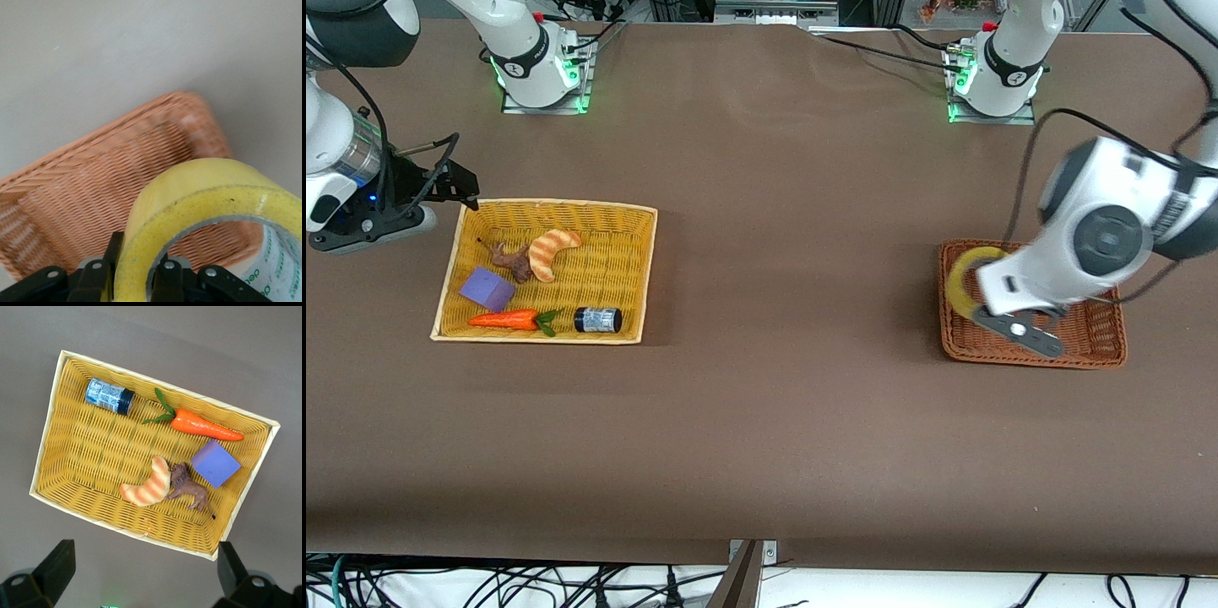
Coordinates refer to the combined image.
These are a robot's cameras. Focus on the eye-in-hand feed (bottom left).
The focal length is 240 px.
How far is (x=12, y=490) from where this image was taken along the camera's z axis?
553 millimetres

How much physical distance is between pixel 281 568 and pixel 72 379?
592 mm

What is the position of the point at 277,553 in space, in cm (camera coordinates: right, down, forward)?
(28.1, 21.5, 52.1)

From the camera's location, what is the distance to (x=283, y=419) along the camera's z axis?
460 millimetres

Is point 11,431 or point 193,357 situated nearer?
point 193,357

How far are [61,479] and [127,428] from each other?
179mm

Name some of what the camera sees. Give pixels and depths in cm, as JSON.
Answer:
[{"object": "jar", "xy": [108, 396], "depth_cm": 43.0}]

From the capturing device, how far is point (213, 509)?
512mm

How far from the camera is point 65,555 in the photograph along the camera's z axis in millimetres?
137

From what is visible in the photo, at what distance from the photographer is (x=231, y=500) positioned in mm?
458

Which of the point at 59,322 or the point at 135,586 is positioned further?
the point at 135,586

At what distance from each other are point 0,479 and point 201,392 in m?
0.468

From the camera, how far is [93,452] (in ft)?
1.679

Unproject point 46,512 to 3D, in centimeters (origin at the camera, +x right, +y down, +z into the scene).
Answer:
(-23.2, 12.3, 55.6)

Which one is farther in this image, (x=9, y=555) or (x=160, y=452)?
(x=9, y=555)

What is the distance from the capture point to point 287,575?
531 millimetres

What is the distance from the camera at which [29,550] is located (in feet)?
1.915

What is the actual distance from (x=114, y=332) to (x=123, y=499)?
1.092ft
